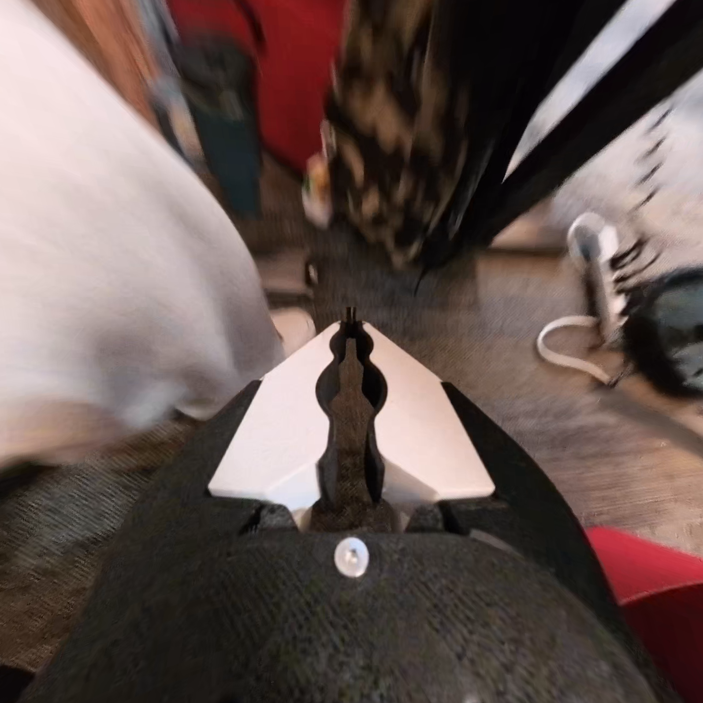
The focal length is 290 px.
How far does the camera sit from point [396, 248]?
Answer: Approximately 48.6 centimetres.
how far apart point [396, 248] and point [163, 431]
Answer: Approximately 52.4 centimetres.
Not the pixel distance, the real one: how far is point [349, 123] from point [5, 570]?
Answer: Approximately 86.0 centimetres.
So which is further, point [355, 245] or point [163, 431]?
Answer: Point [355, 245].
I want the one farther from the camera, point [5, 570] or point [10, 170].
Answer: Point [5, 570].
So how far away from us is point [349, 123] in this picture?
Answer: Approximately 43.8 centimetres.
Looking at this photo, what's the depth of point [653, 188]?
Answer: Approximately 96.0 centimetres.
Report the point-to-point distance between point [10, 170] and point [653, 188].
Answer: Approximately 147.2 centimetres.
